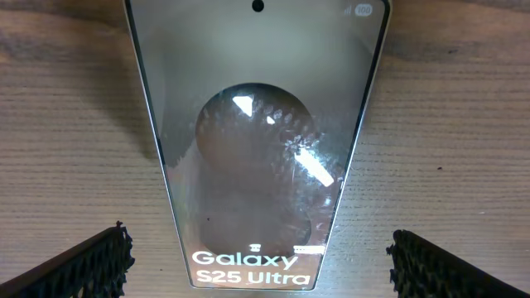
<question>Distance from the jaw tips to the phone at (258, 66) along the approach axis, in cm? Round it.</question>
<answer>2</answer>
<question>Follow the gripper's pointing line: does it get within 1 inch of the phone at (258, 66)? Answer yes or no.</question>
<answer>No.</answer>
